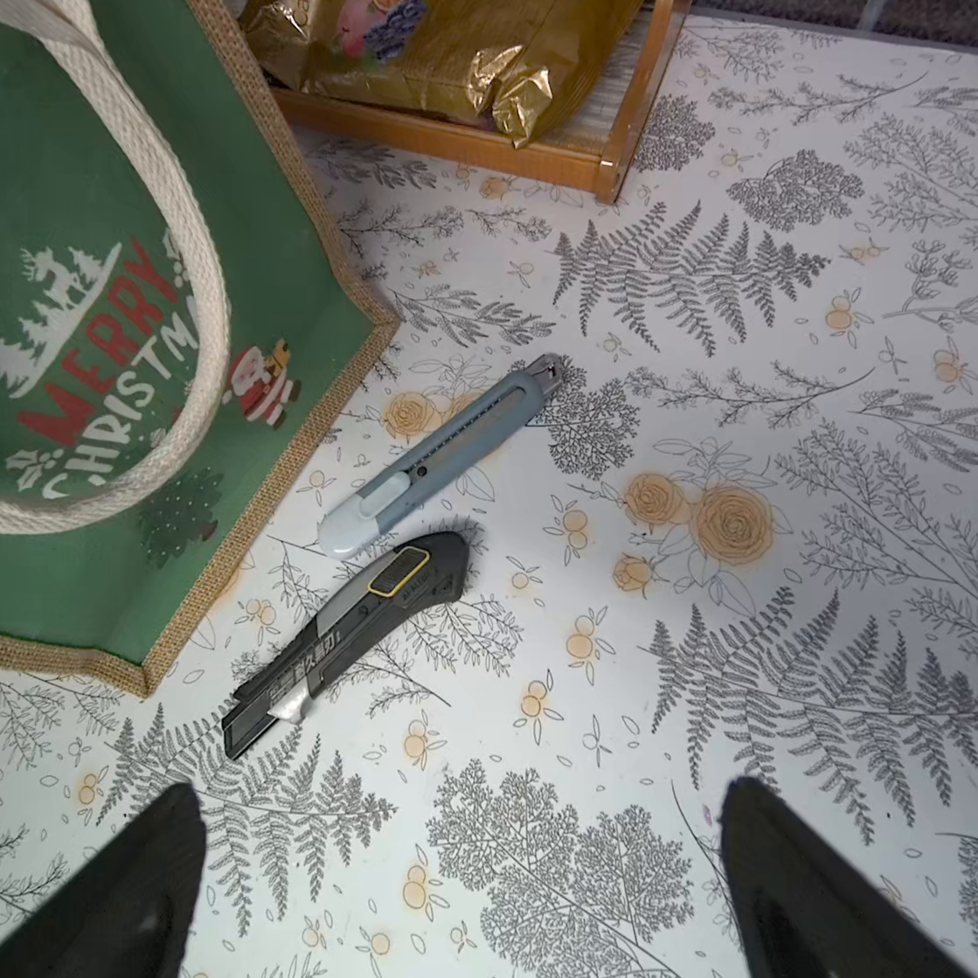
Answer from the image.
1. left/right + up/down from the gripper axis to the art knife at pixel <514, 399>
3.2 centimetres right, then 2.7 centimetres down
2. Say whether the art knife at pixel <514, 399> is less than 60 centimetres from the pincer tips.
yes
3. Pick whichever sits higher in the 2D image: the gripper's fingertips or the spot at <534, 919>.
the gripper's fingertips
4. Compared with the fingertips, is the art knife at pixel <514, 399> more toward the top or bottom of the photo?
top
